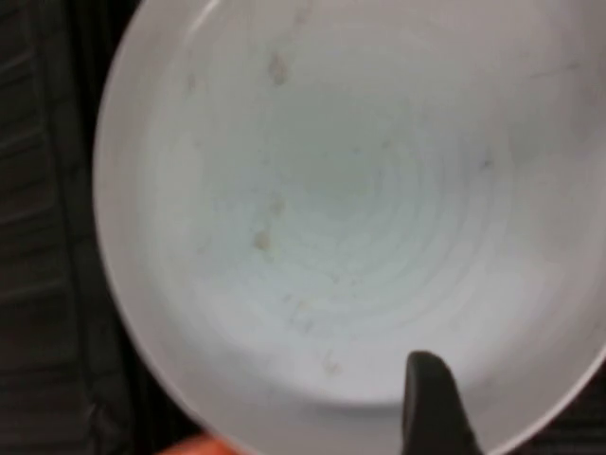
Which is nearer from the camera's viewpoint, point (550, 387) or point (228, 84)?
point (550, 387)

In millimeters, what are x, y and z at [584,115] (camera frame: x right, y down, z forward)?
(90, -40, 184)

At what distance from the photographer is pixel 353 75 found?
218 millimetres

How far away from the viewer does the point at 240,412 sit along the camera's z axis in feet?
0.706

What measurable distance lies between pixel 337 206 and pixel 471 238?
5.1 centimetres

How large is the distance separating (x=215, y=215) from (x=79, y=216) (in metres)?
0.072

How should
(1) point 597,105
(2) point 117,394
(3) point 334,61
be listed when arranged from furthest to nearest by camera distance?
1. (2) point 117,394
2. (3) point 334,61
3. (1) point 597,105

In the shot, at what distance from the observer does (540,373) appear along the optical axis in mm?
190

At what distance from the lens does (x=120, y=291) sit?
232 mm

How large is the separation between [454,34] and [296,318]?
0.395 feet

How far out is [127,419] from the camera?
261 mm

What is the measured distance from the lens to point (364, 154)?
21.5 cm

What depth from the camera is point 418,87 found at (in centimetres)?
20.9

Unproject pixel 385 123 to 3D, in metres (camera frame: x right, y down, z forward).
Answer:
(0.031, -0.043, 0.211)

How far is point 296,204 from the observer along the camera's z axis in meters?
0.227

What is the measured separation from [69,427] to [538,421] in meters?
0.205

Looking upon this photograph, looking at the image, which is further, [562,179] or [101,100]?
[101,100]

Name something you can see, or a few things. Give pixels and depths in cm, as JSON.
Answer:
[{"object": "plate", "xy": [341, 209], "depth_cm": 22.0}]
